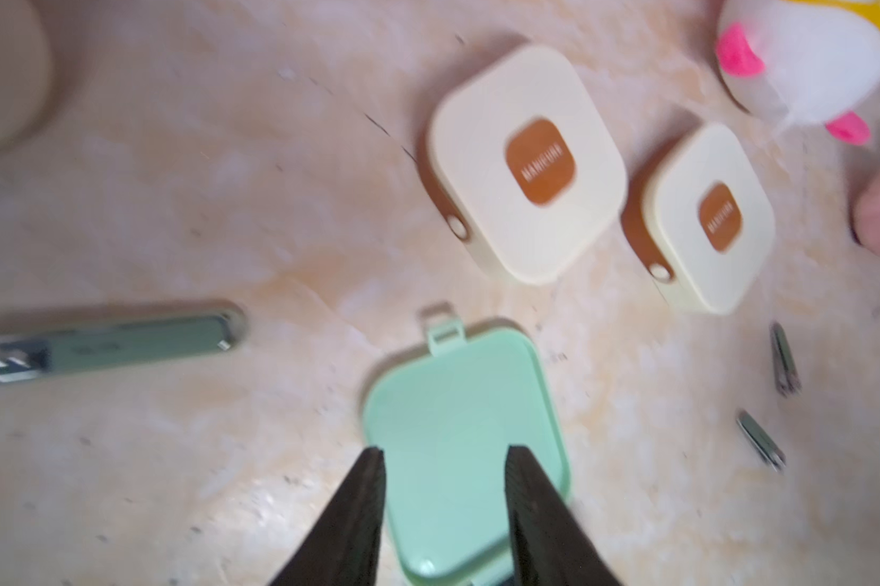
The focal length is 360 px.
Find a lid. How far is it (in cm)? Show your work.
Pixel: (524, 156)
Edge pixels: (475, 77), (588, 246)
Apparent size = √((588 - 475)² + (246 - 77)²) = 203 px
True size ≈ 10.4 cm
Depth = focal length · true size / apparent size = 360 · 10.4 / 203 = 18.4 cm
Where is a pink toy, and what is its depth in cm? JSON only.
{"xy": [817, 10], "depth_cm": 22.5}
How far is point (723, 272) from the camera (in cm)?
24.3
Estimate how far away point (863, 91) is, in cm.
24.2
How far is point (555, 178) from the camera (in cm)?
19.5
